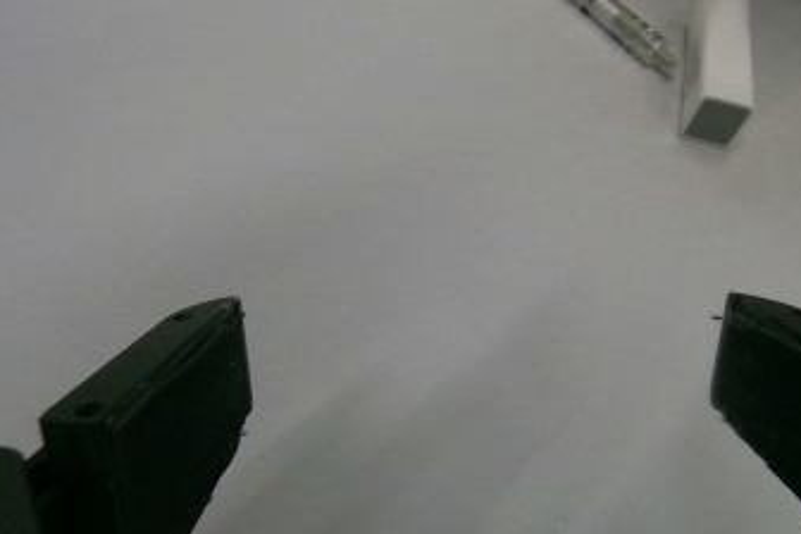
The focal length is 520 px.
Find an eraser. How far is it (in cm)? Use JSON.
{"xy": [718, 53], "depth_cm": 19.9}
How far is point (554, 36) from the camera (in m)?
0.234
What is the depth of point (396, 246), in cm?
16.1
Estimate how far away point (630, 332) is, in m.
0.150
